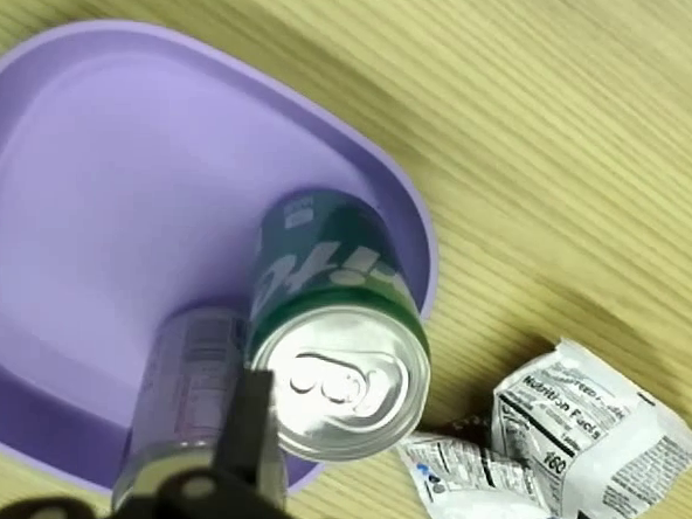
To get rid of the part of the purple tray at 123,150 with a single half-width crop, which side should I cut away, left or right? Answer: Left.
To put the purple tray at 123,150 dead centre, is aiming the camera a bit more to the right the correct fix? Answer: No.
